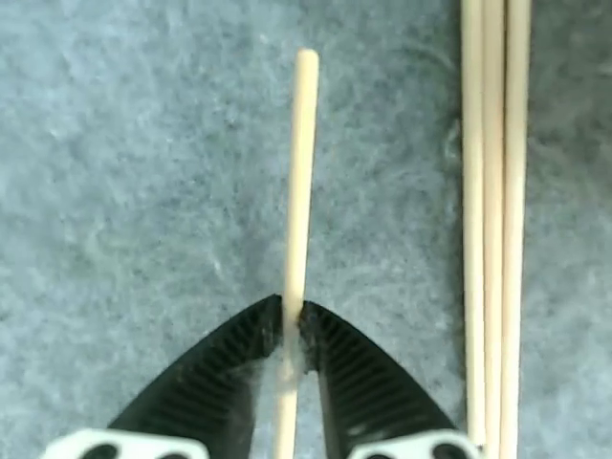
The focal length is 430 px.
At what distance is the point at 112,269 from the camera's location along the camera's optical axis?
13.1 centimetres

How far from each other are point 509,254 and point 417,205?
0.033 meters

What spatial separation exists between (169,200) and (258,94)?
0.133 feet

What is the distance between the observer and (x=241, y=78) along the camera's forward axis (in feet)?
0.401

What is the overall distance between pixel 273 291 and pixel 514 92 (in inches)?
3.65

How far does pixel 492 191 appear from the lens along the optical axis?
0.430 ft

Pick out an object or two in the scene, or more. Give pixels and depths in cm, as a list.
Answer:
- single chopstick (299, 172): 12.5 cm

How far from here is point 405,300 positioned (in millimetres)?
140

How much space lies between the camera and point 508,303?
0.457 ft

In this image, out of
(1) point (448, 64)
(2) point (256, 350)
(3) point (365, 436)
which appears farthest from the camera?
(1) point (448, 64)

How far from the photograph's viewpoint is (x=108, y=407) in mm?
140

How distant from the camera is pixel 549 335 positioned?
0.146 metres

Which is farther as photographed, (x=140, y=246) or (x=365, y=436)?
(x=140, y=246)

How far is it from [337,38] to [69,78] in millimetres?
75

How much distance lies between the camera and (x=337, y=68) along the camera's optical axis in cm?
12.3

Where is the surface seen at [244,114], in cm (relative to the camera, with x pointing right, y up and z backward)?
(-2.1, 3.3, -12.4)

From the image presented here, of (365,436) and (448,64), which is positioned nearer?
(365,436)

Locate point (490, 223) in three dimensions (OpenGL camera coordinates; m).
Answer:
(0.053, 0.002, -0.133)
